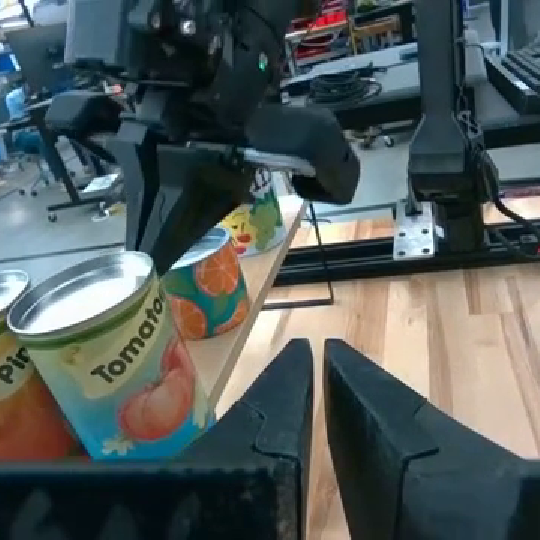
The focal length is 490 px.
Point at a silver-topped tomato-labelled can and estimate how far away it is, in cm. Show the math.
Location: (113, 368)
Edge pixels: (51, 388), (181, 336)
Apparent size = √((181 - 51)² + (388 - 336)²) = 140 px
True size ≈ 5.9 cm
Distance = focal length × true size / apparent size = 490 × 5.9 / 140 = 20.6 cm
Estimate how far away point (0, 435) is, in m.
0.232
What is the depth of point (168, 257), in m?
0.266
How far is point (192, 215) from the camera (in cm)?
26.4
